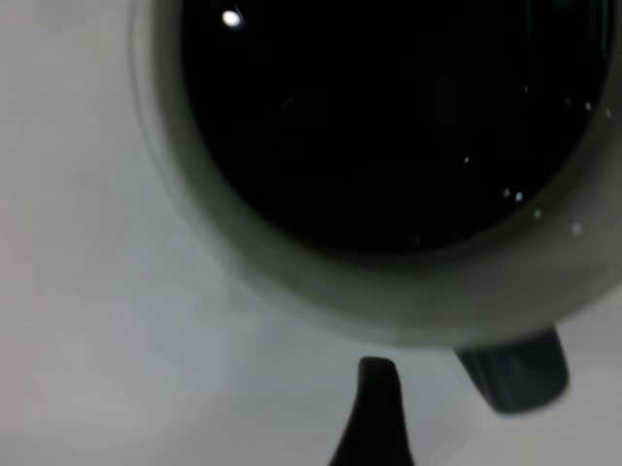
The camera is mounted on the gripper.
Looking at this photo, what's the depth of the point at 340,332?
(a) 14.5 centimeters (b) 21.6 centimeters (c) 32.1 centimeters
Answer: b
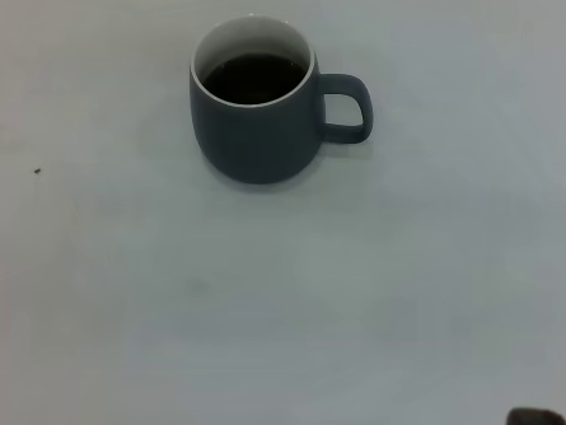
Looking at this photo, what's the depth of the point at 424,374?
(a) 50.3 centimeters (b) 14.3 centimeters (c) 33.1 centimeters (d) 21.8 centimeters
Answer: a
